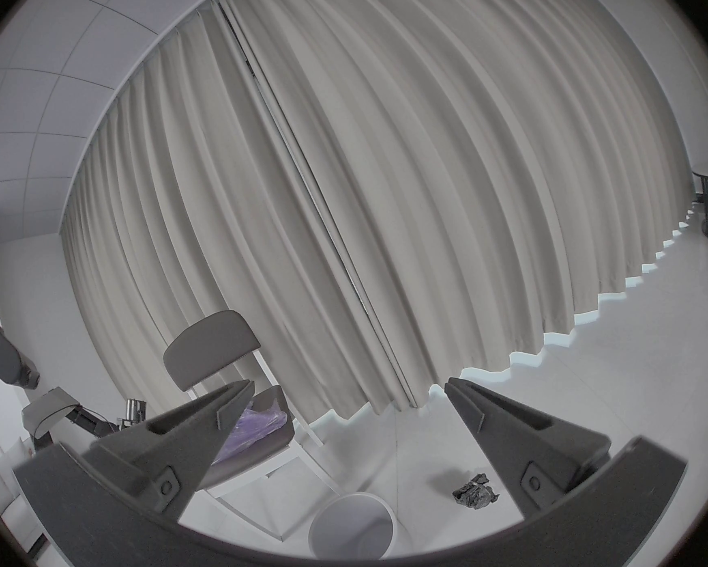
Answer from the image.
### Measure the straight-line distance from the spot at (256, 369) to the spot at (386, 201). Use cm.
106.5 cm

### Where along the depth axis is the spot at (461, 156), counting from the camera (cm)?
66.2 cm

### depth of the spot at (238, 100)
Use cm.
68.4 cm

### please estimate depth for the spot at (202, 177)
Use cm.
85.3 cm

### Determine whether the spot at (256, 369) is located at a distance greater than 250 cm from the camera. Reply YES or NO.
NO

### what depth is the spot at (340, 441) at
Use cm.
88.1 cm

